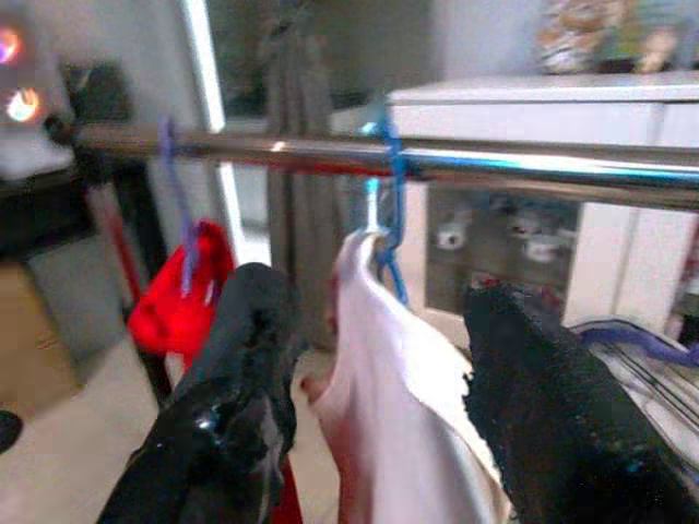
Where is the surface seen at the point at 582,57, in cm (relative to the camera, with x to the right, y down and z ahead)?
(58.6, -50.2, 110.5)

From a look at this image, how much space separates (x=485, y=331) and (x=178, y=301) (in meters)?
0.263

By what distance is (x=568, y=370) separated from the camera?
0.066 metres

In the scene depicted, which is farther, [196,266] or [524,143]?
[196,266]

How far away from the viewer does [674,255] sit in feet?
1.893

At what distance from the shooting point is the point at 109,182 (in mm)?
403

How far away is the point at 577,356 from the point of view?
0.225 ft

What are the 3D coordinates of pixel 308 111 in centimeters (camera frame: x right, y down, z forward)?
(-10.9, -38.8, 118.2)

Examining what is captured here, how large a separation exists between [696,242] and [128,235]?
2.293ft

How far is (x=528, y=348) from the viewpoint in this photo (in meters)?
0.073

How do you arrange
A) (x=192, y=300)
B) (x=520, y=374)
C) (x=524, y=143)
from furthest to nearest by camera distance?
1. (x=192, y=300)
2. (x=524, y=143)
3. (x=520, y=374)

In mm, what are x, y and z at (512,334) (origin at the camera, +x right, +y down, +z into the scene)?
(29, 14, 78)

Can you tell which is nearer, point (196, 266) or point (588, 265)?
point (196, 266)

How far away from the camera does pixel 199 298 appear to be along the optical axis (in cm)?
31.5

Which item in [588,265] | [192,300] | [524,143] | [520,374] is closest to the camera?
[520,374]

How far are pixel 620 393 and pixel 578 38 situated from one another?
50.85 inches

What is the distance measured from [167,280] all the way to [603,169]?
0.286 meters

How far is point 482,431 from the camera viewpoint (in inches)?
3.59

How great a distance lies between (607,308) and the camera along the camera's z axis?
2.111 feet

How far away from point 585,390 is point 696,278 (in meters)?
0.718

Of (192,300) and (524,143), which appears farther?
(192,300)

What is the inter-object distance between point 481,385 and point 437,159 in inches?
5.50

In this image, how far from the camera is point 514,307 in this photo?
83mm
